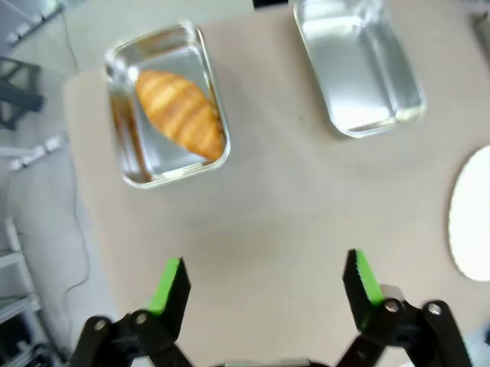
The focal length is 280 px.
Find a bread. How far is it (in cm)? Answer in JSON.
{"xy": [180, 114], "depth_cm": 29.9}
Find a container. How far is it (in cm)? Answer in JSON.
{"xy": [159, 144], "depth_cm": 34.5}
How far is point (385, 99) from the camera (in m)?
0.330
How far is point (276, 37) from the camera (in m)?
0.334
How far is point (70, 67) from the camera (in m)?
1.260
